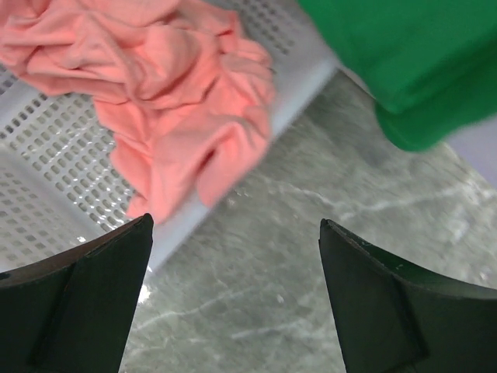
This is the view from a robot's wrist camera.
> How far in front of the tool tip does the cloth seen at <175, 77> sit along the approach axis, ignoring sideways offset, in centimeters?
17.6 centimeters.
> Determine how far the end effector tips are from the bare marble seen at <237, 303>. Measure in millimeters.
211 millimeters.
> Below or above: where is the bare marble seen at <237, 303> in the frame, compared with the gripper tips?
Below.
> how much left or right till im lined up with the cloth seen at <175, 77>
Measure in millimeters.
Left 63 millimeters.
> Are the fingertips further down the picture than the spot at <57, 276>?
No.
